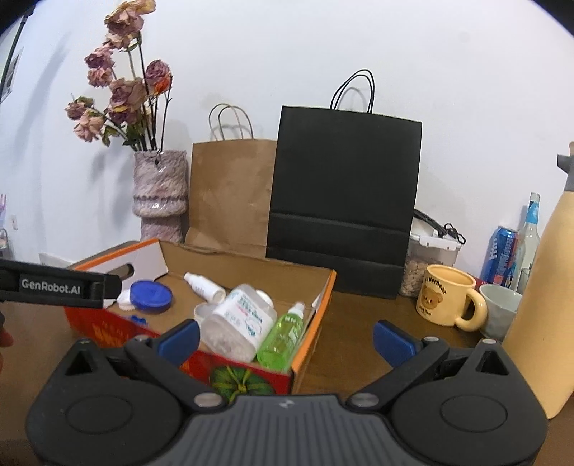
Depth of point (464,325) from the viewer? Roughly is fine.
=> Point (464,325) appears at a camera distance of 14 inches.
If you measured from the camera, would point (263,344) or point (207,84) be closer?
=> In the depth comparison of point (263,344) and point (207,84), the closer one is point (263,344).
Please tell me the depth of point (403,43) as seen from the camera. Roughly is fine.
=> The image puts point (403,43) at a depth of 16 inches.
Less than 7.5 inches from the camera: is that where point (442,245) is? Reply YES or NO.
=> NO
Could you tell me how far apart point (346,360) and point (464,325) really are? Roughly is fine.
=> Measured in 3D, the distance from point (346,360) to point (464,325) is 9 inches.
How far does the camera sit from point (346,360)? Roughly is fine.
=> The z-distance from the camera to point (346,360) is 12 inches.
